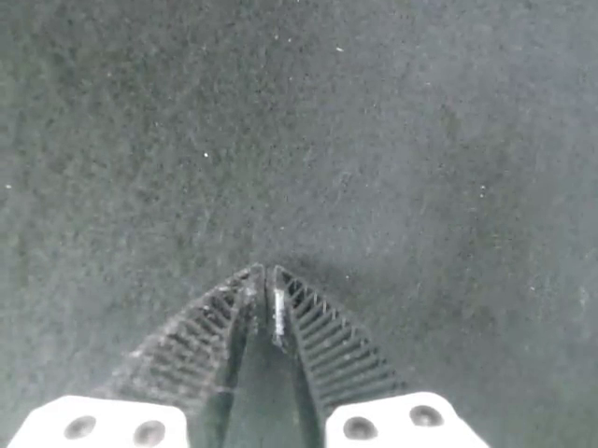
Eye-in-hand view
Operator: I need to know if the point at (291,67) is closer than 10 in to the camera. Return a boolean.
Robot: True
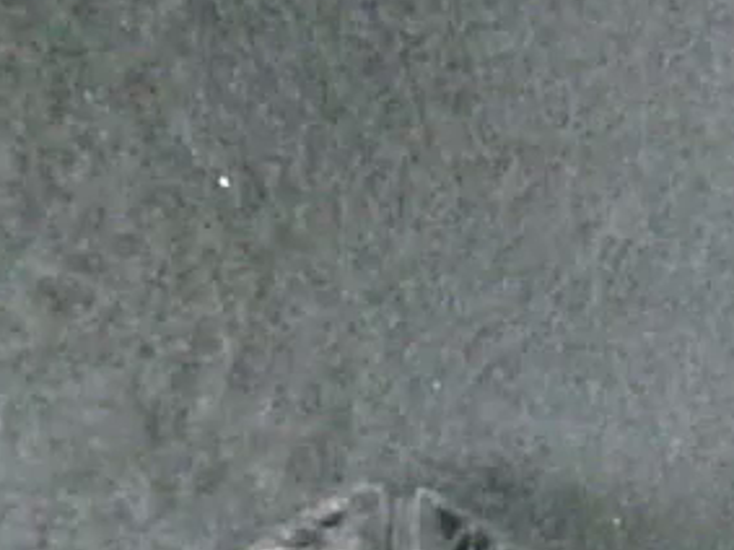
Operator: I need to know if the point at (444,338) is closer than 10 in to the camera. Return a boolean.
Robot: True
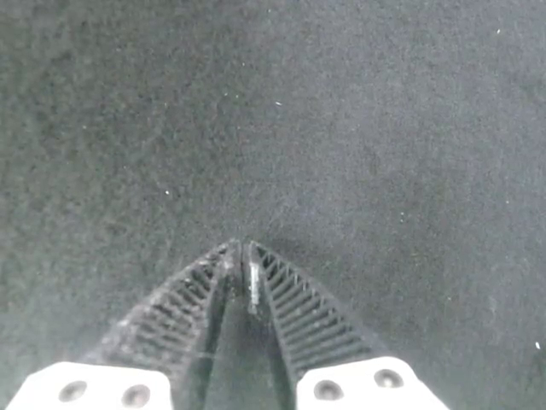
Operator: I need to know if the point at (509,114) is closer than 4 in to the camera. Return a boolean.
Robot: False
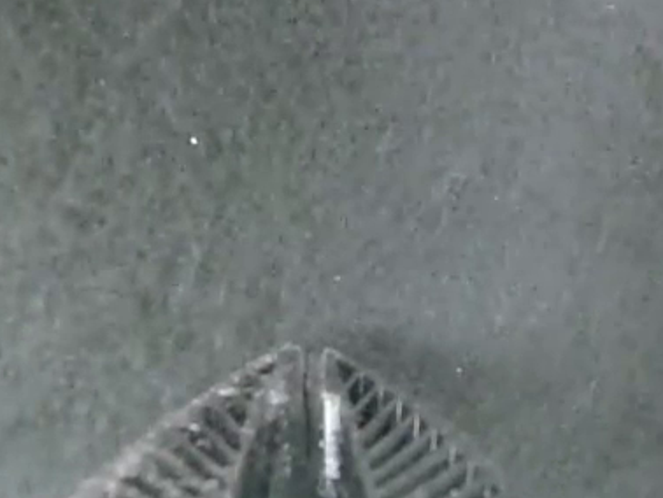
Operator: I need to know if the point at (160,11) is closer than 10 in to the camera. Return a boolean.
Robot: True
